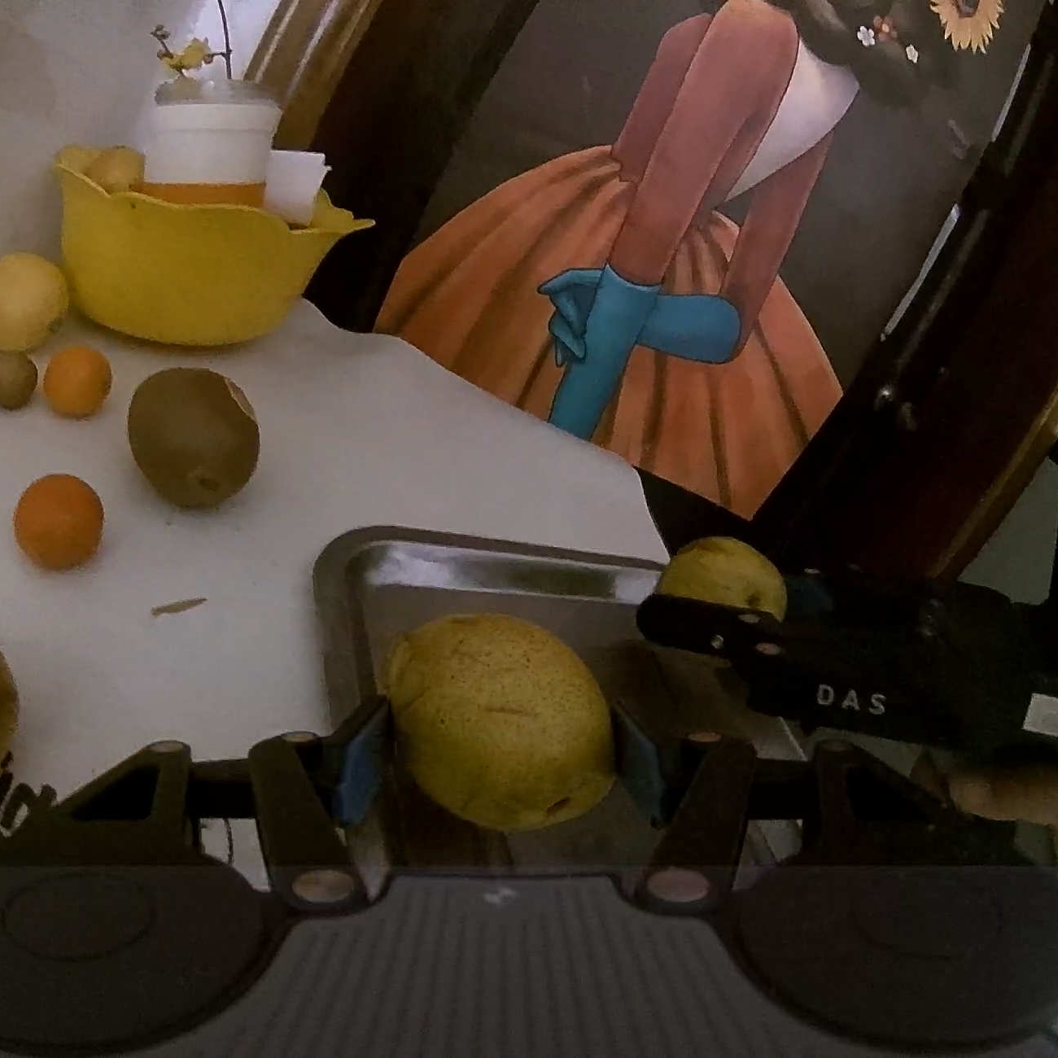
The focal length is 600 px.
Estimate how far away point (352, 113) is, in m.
0.43
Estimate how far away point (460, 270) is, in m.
0.63
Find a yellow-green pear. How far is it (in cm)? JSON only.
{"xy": [499, 721], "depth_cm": 12.5}
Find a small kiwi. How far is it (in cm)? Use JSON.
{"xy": [14, 378], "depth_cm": 19.7}
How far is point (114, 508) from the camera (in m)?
0.20
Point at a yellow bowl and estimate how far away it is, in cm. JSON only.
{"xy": [185, 261], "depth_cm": 25.0}
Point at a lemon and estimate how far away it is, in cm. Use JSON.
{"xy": [20, 300], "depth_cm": 21.1}
